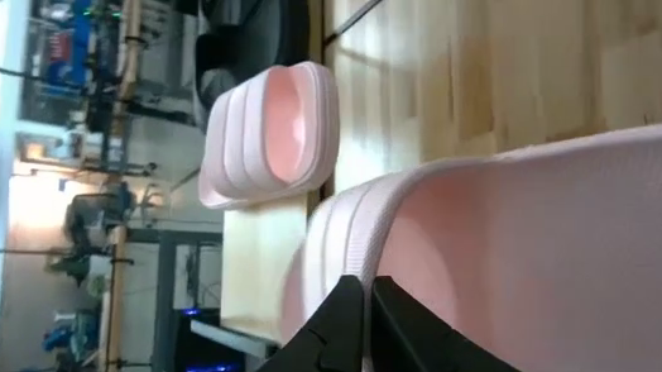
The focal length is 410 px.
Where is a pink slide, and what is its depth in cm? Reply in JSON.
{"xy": [272, 133], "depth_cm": 30.4}
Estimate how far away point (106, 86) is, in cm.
327.7
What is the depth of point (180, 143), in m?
3.762
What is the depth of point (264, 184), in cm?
30.2
